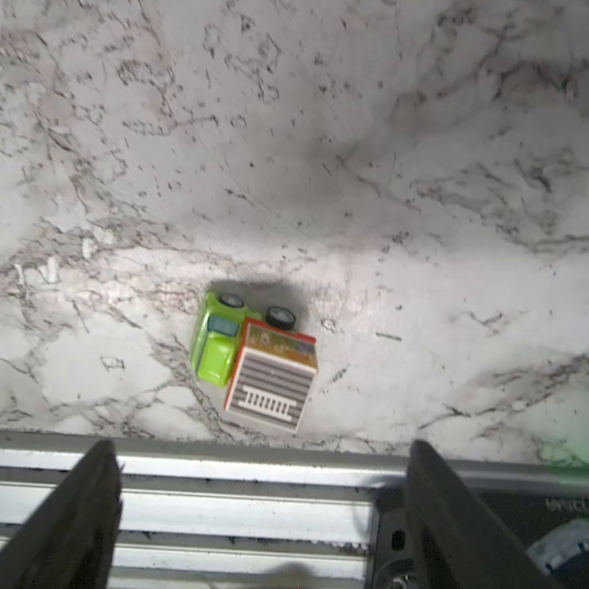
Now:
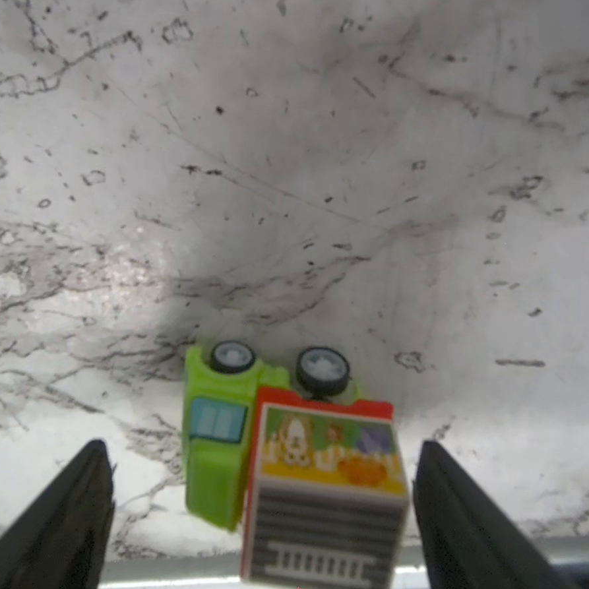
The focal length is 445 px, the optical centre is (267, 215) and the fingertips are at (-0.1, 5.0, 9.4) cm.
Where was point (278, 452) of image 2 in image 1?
[255, 341]
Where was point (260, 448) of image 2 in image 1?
[246, 341]
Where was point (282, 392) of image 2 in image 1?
[258, 321]
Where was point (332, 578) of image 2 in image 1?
[272, 413]
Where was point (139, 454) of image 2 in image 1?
[156, 360]
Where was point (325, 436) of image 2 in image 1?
[279, 341]
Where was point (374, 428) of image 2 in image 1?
[305, 345]
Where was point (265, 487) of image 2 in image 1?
[248, 353]
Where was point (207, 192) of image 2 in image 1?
[235, 206]
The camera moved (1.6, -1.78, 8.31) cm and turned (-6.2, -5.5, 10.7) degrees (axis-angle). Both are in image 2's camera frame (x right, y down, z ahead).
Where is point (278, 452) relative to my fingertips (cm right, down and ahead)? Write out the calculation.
In image 1: (255, 341)
Lens distortion: small
Without the rotation = (255, 341) rotated by (6.2, 5.5, -10.7) degrees = (316, 287)
Parallax in y = 287 - 452 = -165 px
Pixels from centre = 287 - 215 = 72 px
Depth = (focal length × move down - pixels from centre × move ahead) / parallax = (445 × (-1.78) - 72 × 8.31) / (-165) = (-792.1 - 598.32) / (-165) = -1390.42 / (-165) = 8.4 cm
Right of the camera ≈ 0.2 cm
Down from the camera ≈ 4.2 cm
From the fingertips = (right, down, depth) - fingertips = (0.2, 4.2, 8.4) - (-0.1, 5.0, 9.4) = (0.3, -0.8, -1.0) cm
Between the fingers? maybe
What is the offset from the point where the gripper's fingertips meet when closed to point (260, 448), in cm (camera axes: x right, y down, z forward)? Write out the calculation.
In image 1: (246, 341)
Lens distortion: small
Without the rotation = (246, 341) rotated by (6.2, 5.5, -10.7) degrees = (307, 289)
Parallax in y = 289 - 448 = -159 px
Pixels from centre = 289 - 215 = 74 px
Depth = (focal length × move down - pixels from centre × move ahead) / parallax = (445 × (-1.78) - 74 × 8.31) / (-159) = (-792.1 - 614.94) / (-159) = -1407.04 / (-159) = 8.8 cm
Right of the camera ≈ -0.1 cm
Down from the camera ≈ 4.4 cm
From the fingertips = (right, down, depth) - fingertips = (-0.1, 4.4, 8.8) - (-0.1, 5.0, 9.4) = (0.0, -0.6, -0.6) cm
Between the fingers? yes
